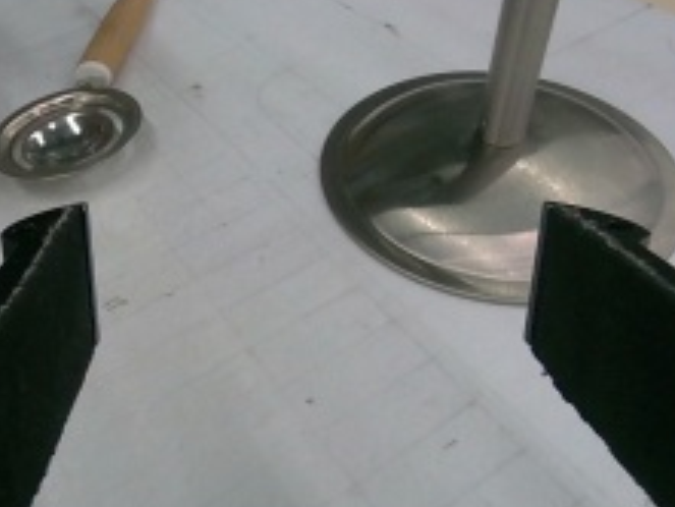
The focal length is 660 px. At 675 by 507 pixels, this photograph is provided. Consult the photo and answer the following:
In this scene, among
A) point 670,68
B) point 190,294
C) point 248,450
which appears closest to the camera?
point 248,450

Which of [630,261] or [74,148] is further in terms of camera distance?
[74,148]

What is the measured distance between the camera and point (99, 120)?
302mm

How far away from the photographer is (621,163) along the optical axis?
287 mm

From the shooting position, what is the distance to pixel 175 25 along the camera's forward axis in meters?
0.389

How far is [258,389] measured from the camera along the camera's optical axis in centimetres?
21.8

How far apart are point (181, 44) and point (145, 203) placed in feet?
0.450

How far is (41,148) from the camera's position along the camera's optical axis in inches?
11.42

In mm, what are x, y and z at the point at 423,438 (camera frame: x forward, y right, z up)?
(207, 25, -55)

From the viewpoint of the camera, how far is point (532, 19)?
0.239m

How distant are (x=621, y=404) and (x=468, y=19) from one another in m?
0.342

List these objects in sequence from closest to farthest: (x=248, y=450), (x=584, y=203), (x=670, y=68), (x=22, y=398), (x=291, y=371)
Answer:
(x=22, y=398)
(x=248, y=450)
(x=291, y=371)
(x=584, y=203)
(x=670, y=68)

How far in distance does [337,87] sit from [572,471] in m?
0.215

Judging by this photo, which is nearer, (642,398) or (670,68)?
(642,398)

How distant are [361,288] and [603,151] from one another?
0.124 metres

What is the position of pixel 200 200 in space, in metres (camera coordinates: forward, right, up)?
(0.283, -0.060, 0.023)

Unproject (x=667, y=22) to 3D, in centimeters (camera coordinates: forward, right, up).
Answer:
(38.1, 17.7, 12.6)

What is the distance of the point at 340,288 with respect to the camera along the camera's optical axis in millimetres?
249

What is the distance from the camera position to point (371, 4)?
40.5 cm

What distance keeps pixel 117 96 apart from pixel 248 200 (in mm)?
93

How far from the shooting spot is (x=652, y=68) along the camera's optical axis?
0.349 m

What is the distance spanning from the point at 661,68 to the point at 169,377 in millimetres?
284
